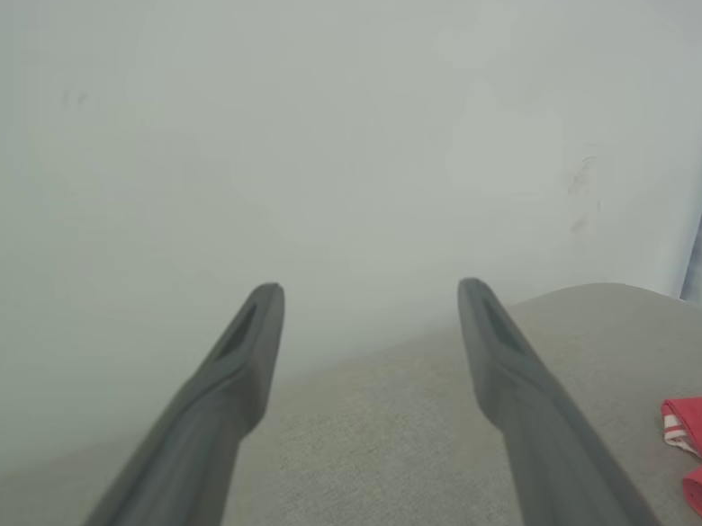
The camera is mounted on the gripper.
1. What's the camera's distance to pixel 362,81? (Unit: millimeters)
517 millimeters
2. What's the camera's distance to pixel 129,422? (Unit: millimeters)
504 millimeters
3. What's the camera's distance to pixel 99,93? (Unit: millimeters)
411 millimeters
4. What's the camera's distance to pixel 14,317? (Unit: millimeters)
431 millimeters
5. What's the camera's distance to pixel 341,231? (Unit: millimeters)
561 millimeters
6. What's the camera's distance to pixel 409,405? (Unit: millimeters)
361 millimeters
